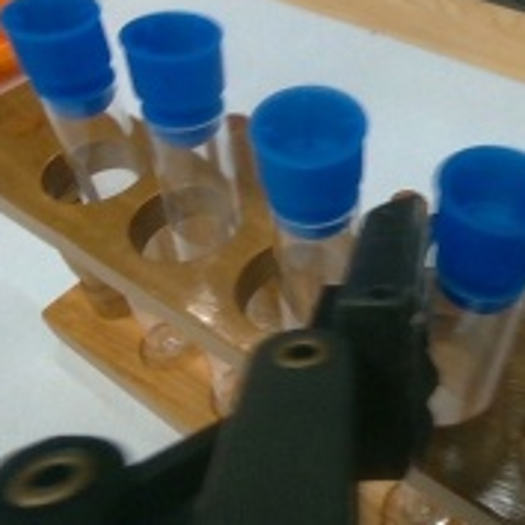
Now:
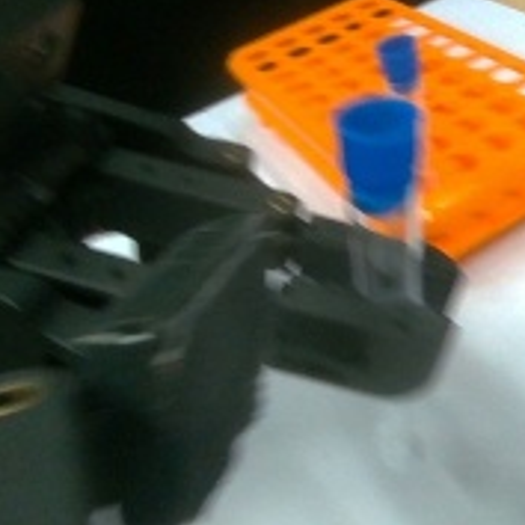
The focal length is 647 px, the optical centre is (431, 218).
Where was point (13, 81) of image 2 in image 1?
out of view
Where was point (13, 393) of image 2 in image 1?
on the gripper
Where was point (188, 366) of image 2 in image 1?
on the gripper
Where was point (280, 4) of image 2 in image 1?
out of view
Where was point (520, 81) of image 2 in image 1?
out of view
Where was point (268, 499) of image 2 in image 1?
out of view
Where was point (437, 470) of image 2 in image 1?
out of view
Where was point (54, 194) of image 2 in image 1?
out of view
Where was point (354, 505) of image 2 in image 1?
out of view
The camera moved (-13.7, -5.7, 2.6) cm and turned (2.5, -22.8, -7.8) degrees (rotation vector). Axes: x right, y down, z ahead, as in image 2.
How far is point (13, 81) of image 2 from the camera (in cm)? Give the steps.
In image 1: out of view, so can't triangulate
Depth ≈ 13.3 cm
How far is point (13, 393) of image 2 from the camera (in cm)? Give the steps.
In image 1: it moves with the camera, so can't triangulate
Depth ≈ 6.2 cm
